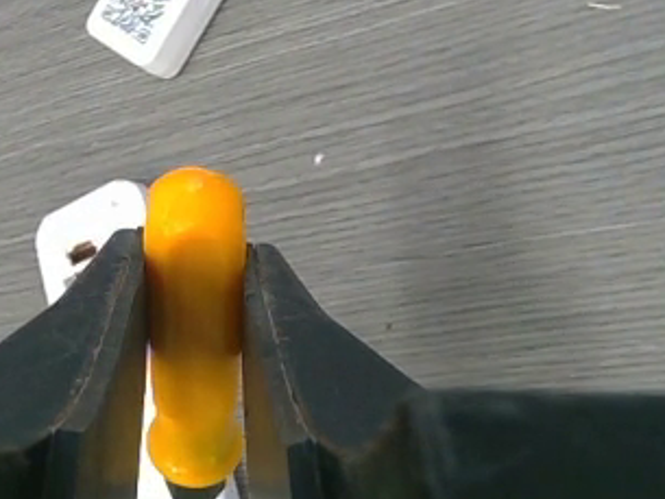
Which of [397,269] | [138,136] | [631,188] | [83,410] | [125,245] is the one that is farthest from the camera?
[138,136]

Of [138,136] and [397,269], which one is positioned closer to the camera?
[397,269]

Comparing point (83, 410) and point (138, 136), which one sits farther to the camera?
point (138, 136)

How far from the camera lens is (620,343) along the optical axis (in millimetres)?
240

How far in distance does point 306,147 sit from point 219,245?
0.527ft

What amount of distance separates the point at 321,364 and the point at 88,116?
253mm

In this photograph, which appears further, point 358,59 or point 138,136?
point 138,136

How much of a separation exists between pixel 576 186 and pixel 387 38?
0.075 metres

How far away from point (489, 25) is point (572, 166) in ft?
0.165

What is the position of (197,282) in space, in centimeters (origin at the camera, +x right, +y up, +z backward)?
(-2.0, -0.5, -12.6)

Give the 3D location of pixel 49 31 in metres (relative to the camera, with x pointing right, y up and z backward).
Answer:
(-0.115, 0.088, -0.329)

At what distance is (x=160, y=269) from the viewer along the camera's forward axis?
12.6 centimetres

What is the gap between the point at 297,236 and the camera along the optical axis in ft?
0.911

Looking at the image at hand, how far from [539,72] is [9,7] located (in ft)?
0.721

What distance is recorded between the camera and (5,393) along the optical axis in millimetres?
77

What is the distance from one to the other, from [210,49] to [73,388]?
0.774 ft

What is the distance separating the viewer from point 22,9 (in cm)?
33.7

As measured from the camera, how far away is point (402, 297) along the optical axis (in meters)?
0.263

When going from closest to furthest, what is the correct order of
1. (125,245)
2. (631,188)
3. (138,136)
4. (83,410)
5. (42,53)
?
(83,410), (125,245), (631,188), (138,136), (42,53)

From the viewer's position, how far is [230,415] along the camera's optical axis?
5.90 inches

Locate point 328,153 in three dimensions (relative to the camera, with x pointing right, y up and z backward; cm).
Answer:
(-0.2, 3.1, -27.7)

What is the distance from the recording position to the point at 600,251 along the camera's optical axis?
0.244 metres

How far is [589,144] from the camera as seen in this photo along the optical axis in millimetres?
248
